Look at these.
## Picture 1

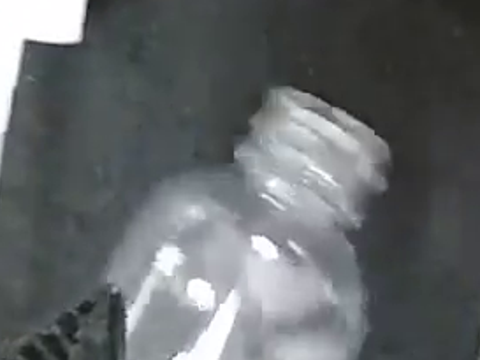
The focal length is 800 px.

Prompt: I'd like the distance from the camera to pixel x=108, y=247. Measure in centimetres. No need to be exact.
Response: 15

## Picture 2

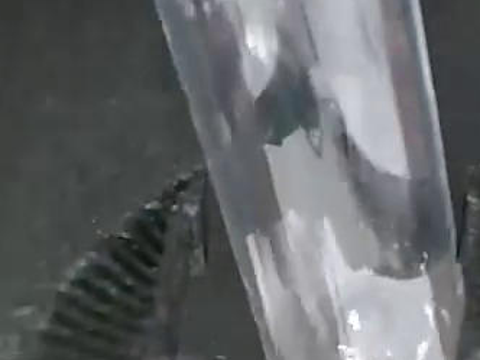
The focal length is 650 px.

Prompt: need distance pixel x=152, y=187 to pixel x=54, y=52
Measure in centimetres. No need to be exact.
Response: 4

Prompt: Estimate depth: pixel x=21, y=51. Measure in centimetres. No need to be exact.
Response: 13

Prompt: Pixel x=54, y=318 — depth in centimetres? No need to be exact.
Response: 10

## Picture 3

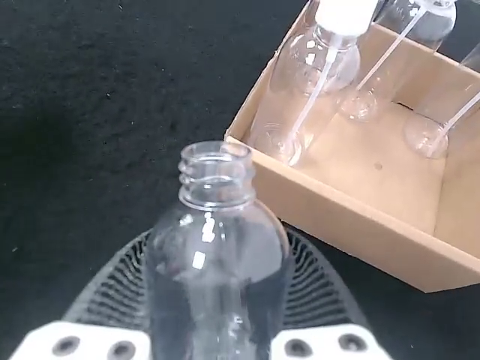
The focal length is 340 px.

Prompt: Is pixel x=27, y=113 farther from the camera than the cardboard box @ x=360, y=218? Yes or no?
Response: yes

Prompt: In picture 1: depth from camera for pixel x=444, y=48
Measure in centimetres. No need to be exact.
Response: 13

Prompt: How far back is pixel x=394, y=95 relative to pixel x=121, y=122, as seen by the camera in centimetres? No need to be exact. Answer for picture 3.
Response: 5

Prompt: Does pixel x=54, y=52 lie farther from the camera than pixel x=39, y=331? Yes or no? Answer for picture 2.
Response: yes

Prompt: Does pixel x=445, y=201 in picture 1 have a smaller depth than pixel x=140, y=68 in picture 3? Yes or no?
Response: yes

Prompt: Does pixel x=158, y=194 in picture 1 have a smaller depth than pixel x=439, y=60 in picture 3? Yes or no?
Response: yes

